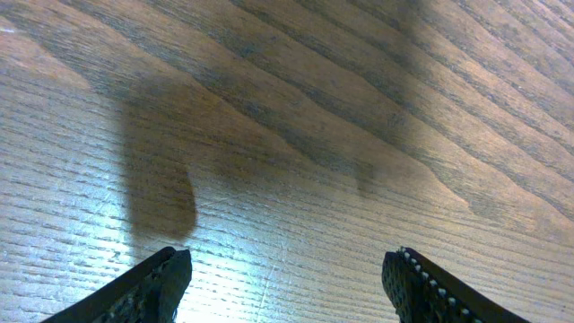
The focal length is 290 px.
(1) How far apart are the fingertips and the wood grain in inches? A rough figure will do. Number only.
Solution: 2
